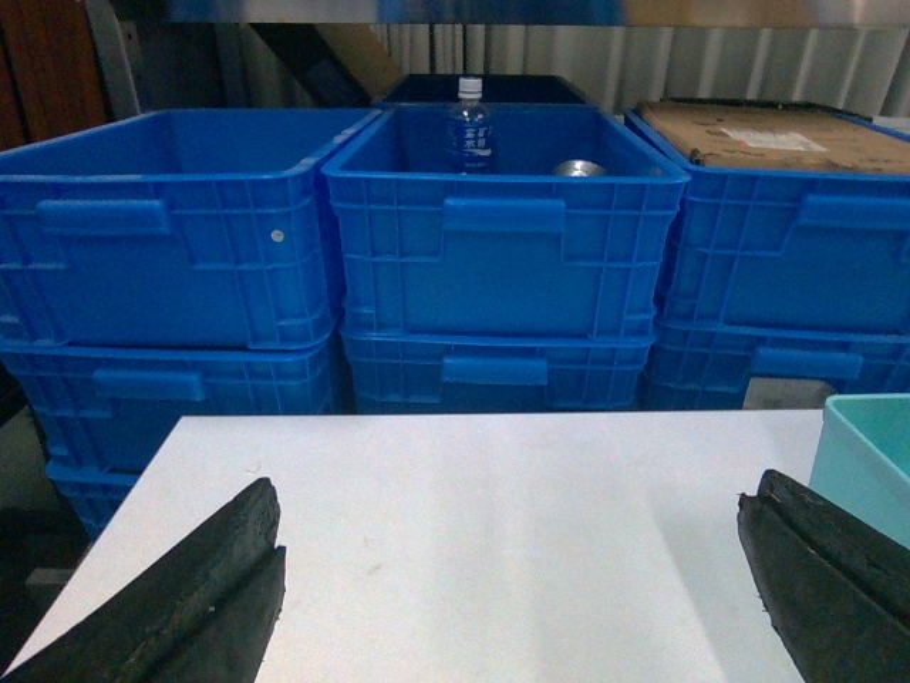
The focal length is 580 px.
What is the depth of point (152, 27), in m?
0.873
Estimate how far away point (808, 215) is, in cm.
51.3
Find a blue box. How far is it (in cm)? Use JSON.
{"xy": [165, 228], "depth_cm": 46.2}
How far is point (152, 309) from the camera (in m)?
0.513
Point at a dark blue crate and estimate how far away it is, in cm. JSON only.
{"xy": [519, 249], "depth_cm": 51.4}
